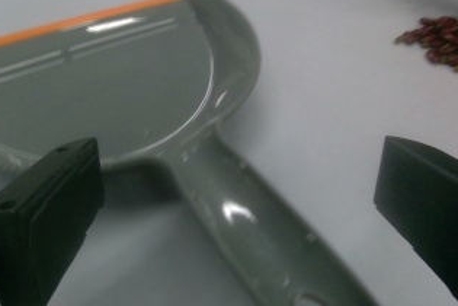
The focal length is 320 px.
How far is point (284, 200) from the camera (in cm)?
14.8
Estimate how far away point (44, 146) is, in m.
0.156
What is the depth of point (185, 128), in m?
0.172
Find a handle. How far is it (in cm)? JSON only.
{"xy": [202, 163], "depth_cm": 15.7}
